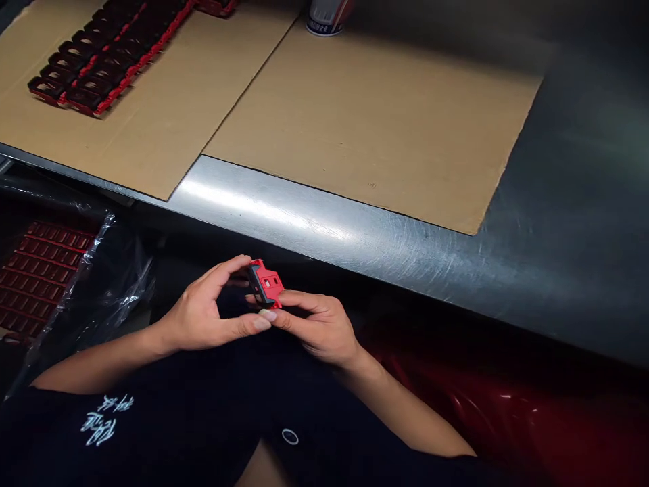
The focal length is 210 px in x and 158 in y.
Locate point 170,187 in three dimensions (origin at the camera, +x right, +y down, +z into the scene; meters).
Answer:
(-0.204, -0.108, 0.246)

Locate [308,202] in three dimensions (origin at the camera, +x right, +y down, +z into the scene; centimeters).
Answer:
(-2.2, -7.7, 32.8)

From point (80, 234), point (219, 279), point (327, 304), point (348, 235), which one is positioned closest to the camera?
point (219, 279)

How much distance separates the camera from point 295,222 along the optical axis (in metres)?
0.32

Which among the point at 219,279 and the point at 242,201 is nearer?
the point at 219,279

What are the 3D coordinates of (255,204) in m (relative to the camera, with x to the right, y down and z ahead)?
(-0.090, -0.074, 0.297)

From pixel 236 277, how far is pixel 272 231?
100 millimetres

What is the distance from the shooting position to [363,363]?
0.855 ft

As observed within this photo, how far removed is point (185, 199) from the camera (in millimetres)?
257

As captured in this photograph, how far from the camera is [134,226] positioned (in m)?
0.37

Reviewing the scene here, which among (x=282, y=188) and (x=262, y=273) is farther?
(x=282, y=188)

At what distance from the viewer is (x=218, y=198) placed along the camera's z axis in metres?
0.28

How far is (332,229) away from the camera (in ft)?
1.10

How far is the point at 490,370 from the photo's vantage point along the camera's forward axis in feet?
2.89

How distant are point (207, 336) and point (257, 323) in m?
0.05

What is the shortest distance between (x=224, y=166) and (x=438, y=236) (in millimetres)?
331

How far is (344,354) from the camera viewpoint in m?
0.24

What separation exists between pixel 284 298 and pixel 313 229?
14.5 centimetres

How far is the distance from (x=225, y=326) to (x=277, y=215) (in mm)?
203

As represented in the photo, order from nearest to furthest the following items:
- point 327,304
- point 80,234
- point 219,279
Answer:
point 219,279 < point 327,304 < point 80,234

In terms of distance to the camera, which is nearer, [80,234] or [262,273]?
[262,273]

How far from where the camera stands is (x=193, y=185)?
0.26m

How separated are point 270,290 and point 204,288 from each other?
2.59 inches
